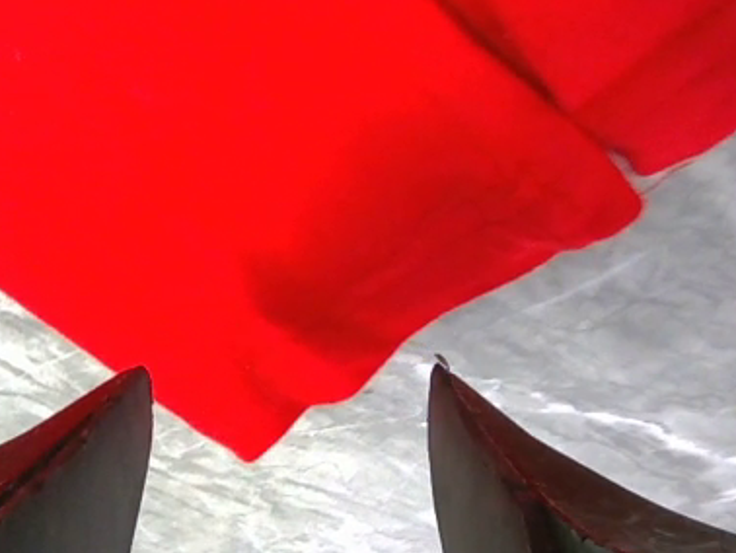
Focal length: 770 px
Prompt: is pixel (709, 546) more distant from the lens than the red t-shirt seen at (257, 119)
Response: No.

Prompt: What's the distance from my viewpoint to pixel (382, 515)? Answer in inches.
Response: 9.8 in, roughly.

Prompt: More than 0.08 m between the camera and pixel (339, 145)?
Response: Yes.

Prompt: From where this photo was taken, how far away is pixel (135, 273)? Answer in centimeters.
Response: Around 18.1 cm.

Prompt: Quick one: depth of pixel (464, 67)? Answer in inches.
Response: Roughly 5.4 in.

